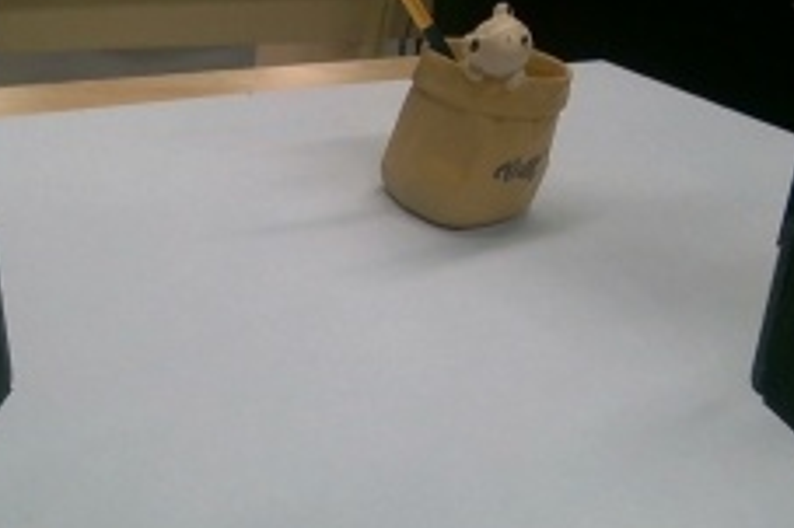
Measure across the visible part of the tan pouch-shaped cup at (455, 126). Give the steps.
True span ≈ 7.6 cm
Edges: (403, 109), (549, 158)
Span in the image = √((549 − 403)² + (158 − 109)²) = 154 px
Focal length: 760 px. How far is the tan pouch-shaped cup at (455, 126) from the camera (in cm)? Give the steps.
Depth = focal length × true span / span in the image = 760 × 7.6 / 154 = 37.5 cm
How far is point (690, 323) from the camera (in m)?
0.330
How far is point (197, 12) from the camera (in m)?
1.747
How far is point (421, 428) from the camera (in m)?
0.247
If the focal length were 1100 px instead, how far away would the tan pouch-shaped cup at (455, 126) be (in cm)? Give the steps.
Depth = focal length × true span / span in the image = 1100 × 7.6 / 154 = 54.3 cm
